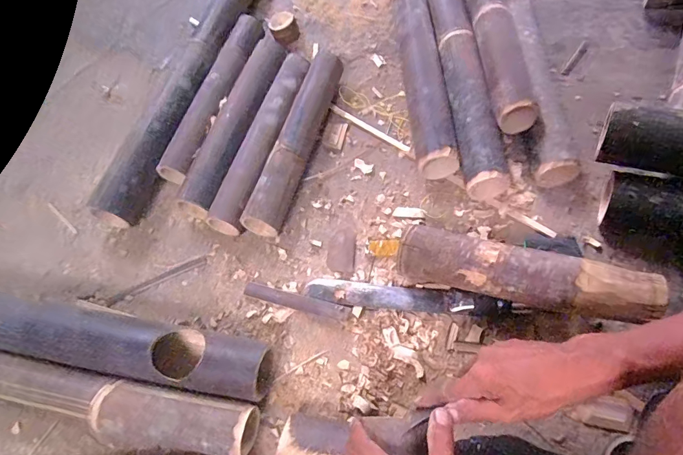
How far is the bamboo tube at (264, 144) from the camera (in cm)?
70.5
